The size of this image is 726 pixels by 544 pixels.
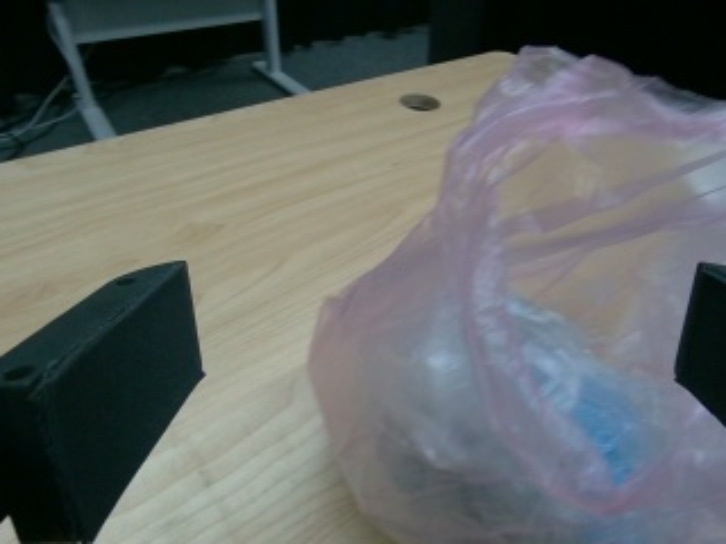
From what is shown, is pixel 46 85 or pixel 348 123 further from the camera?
pixel 46 85

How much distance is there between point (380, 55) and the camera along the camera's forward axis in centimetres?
251.4

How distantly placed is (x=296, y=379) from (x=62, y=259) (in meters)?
0.199

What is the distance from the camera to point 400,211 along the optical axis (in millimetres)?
422

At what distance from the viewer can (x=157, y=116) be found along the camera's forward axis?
192.5 cm

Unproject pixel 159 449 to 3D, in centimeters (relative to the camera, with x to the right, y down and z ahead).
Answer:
(-10.3, 9.1, 25.8)

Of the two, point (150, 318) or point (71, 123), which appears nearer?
point (150, 318)

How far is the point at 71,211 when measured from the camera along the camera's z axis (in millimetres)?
402

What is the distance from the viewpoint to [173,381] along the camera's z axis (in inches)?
3.38

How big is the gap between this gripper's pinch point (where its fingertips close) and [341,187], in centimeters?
34.5

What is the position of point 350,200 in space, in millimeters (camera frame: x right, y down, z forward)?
(-10, -62, 430)

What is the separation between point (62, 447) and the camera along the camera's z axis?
0.196ft

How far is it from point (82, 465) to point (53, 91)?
2249 millimetres

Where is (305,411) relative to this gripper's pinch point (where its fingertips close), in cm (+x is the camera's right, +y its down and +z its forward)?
(-4.9, 7.0, 16.5)

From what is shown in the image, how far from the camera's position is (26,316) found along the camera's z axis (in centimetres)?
32.1

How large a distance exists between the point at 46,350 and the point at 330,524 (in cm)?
20.4

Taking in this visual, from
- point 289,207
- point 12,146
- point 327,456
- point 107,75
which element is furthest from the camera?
point 107,75

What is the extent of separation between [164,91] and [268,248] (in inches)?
78.87

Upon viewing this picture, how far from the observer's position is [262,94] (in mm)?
2118

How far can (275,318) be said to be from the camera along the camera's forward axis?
0.327 m

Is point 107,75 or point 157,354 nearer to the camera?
point 157,354

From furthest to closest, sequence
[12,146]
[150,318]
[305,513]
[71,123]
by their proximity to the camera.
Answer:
1. [71,123]
2. [12,146]
3. [305,513]
4. [150,318]

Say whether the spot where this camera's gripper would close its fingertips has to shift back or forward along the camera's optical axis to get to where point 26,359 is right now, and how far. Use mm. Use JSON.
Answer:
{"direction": "back", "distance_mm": 51}

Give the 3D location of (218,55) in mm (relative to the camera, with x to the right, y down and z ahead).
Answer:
(-659, -997, 2308)

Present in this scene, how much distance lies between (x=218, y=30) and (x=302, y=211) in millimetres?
2180

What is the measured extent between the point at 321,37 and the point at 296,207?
96.24 inches

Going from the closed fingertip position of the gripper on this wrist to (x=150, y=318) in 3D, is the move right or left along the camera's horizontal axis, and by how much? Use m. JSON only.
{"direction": "left", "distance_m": 0.050}
